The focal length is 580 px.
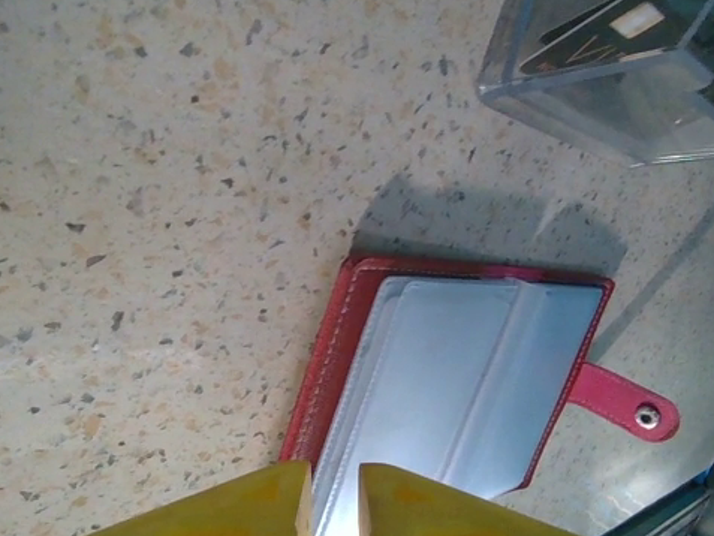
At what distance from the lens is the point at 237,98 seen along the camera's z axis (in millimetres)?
113

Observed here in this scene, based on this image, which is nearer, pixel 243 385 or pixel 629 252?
pixel 243 385

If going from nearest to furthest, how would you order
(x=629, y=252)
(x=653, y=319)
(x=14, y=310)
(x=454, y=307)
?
(x=14, y=310) → (x=454, y=307) → (x=629, y=252) → (x=653, y=319)

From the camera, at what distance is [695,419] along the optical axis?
1.578 feet

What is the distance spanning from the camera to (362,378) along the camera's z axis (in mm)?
158

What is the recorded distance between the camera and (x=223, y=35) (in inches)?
4.19

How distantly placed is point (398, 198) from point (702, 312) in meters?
0.303

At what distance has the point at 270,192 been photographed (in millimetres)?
126

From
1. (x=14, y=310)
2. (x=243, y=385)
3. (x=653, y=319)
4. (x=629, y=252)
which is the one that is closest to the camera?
(x=14, y=310)

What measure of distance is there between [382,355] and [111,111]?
3.68 inches

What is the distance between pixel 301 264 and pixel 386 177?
0.102ft

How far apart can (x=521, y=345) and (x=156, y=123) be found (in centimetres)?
15.3

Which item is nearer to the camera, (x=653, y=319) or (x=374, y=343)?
(x=374, y=343)

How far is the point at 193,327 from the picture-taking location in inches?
4.99

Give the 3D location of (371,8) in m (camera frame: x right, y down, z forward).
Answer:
(0.003, -0.055, 0.125)

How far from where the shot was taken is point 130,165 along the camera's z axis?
104 mm

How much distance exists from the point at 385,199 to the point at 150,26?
0.236 feet

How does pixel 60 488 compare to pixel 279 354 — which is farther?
pixel 279 354

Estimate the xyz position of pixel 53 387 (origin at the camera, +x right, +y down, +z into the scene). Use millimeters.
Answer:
(-60, 23, 110)

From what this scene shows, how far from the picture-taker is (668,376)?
38.0cm

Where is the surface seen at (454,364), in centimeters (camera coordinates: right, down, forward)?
(3.0, 3.0, 18.5)

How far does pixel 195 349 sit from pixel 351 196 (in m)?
0.052

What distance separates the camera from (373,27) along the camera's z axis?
0.128 meters
